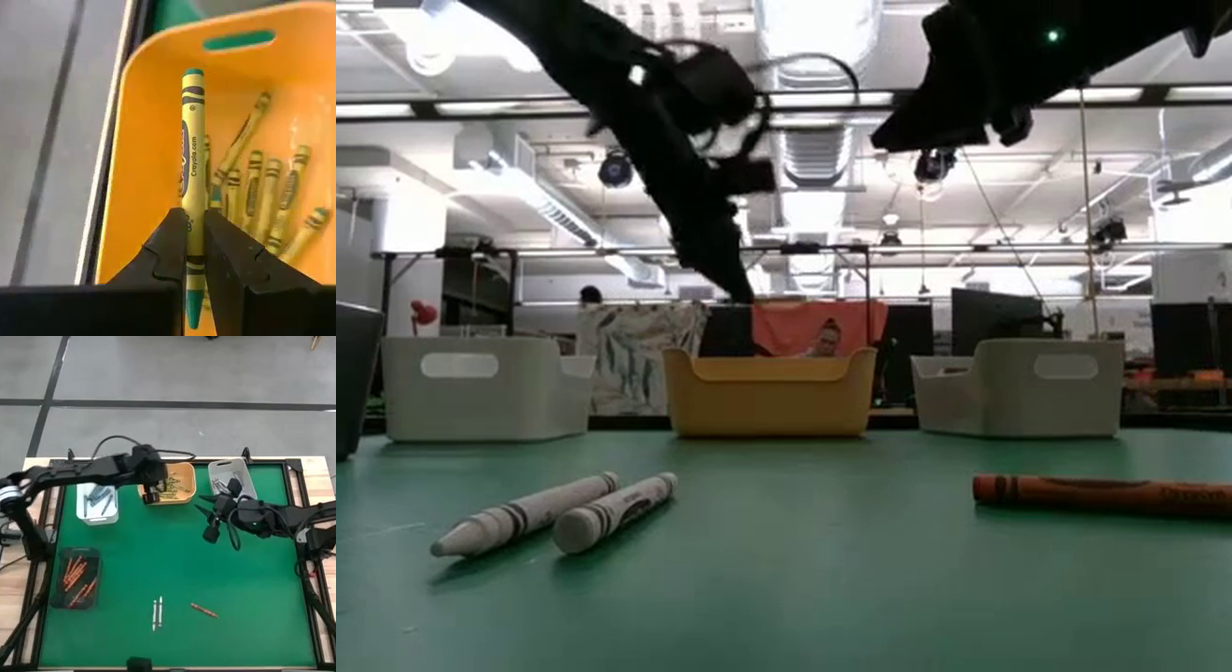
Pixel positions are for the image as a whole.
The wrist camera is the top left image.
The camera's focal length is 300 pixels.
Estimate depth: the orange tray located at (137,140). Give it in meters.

0.214 m

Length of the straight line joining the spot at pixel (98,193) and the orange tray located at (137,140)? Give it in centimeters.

8.8 cm

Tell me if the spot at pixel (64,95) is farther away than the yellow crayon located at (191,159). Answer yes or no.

yes

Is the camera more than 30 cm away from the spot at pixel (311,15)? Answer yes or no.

no

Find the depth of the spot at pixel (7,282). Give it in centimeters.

147.1 cm

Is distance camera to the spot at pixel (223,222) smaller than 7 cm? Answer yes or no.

no

